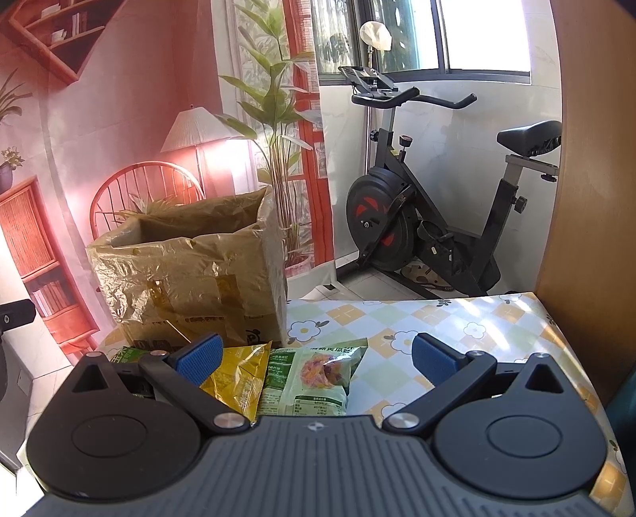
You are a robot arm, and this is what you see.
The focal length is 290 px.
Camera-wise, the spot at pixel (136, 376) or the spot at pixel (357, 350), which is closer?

The spot at pixel (136, 376).

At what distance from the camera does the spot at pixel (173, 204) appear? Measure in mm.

Roughly 876 millimeters.

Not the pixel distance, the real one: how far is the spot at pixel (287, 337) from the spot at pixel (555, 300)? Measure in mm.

Roughly 534 millimeters.

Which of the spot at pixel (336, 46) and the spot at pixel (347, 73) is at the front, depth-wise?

The spot at pixel (347, 73).

